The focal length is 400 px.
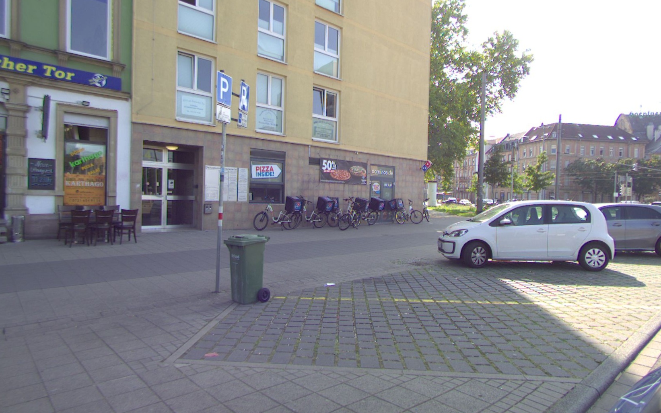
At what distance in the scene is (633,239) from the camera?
11088mm

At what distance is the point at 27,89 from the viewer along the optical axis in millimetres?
9933

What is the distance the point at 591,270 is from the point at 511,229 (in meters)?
1.67

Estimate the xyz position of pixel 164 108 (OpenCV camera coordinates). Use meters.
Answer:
(-5.18, -2.95, 12.22)

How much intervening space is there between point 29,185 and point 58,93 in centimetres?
247

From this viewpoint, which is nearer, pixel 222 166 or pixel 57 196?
pixel 57 196

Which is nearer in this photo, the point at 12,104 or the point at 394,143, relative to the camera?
the point at 12,104

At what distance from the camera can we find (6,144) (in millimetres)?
9852

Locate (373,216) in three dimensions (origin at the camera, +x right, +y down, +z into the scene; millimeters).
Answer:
(1968, 440, 18525)

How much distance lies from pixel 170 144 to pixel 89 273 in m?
7.19

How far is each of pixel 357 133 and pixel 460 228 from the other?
9.94m

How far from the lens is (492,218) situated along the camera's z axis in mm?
9013

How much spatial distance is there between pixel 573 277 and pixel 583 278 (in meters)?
0.15

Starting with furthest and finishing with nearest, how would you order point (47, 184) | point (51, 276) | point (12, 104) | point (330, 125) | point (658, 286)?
point (330, 125), point (47, 184), point (12, 104), point (658, 286), point (51, 276)

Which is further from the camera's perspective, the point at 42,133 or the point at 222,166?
the point at 222,166

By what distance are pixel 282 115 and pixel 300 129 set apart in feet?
3.24

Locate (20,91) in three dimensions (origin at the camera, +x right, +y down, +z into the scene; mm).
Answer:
(-7885, -2819, 9762)

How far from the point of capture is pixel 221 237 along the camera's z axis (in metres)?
11.8

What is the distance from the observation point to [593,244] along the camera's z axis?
28.6ft

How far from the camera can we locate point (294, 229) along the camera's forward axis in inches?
572

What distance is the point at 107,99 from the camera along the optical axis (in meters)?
11.2

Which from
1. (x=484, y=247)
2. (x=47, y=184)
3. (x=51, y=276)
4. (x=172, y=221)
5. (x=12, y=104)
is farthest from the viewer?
(x=172, y=221)

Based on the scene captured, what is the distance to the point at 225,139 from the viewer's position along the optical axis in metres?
13.8
